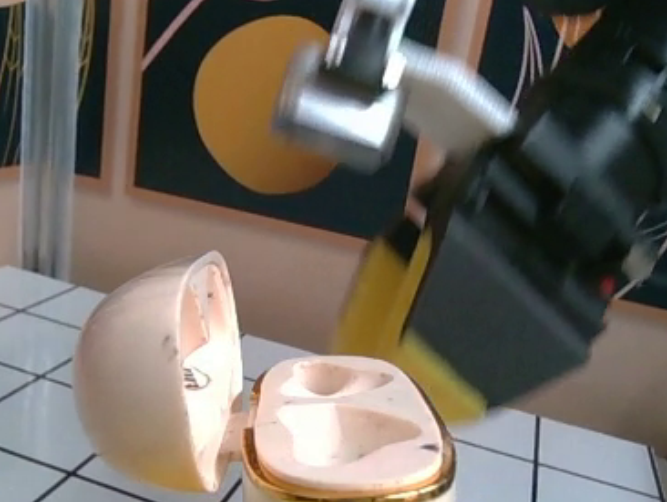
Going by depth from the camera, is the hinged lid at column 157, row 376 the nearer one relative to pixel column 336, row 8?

Yes

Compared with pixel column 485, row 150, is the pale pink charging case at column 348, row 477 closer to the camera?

Yes

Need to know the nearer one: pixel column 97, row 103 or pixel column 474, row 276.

Closer: pixel column 474, row 276

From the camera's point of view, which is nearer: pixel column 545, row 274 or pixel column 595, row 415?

Pixel column 545, row 274 is closer to the camera.

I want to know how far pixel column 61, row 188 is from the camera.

Looks like 82.9 cm.

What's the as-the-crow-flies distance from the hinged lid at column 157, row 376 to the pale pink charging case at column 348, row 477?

Somewhere around 2.3 cm.

